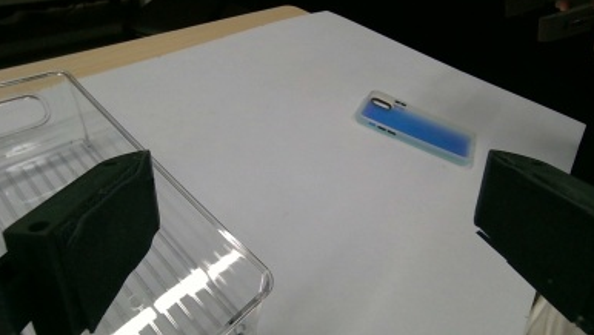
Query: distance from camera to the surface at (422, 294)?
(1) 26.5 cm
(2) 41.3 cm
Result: 1
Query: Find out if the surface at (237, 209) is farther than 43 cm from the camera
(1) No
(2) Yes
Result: 1
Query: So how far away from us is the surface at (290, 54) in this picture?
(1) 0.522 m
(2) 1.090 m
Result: 1
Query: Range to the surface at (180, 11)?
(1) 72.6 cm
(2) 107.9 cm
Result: 2
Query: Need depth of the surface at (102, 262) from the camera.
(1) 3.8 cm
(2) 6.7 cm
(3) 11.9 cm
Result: 2
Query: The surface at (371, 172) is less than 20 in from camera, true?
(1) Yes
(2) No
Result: 1
